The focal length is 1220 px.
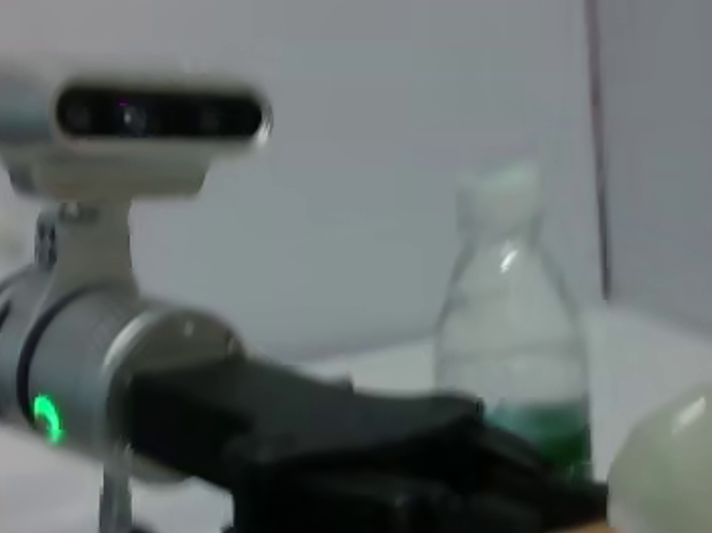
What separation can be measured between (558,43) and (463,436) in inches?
24.70

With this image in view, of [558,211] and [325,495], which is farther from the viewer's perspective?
[558,211]

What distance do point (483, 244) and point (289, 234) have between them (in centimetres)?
45.0

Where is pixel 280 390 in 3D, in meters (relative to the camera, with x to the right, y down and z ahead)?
(-0.023, 0.038, 0.381)

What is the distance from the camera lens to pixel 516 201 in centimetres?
44.7

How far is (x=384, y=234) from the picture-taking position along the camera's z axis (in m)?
0.92

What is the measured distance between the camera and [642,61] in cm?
87.5

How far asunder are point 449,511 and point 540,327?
14.8 centimetres

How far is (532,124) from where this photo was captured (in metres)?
0.93

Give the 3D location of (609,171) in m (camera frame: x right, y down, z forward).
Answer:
(0.196, -0.074, 0.941)

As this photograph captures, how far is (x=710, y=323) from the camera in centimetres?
85.4

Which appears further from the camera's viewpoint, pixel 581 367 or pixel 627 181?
pixel 627 181

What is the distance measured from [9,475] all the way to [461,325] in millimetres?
380

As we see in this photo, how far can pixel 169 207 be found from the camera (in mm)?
867

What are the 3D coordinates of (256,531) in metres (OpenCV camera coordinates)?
(-0.027, 0.073, 0.338)

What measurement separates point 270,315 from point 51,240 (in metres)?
0.47

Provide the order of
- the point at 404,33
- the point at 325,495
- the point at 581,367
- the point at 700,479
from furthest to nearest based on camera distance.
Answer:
the point at 404,33 > the point at 700,479 > the point at 581,367 > the point at 325,495

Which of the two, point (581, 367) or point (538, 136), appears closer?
point (581, 367)

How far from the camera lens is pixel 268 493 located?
334 millimetres

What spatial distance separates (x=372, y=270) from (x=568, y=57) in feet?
0.73

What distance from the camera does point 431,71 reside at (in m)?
0.90

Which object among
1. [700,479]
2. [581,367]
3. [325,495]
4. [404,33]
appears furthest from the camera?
[404,33]

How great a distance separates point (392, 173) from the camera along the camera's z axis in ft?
2.98
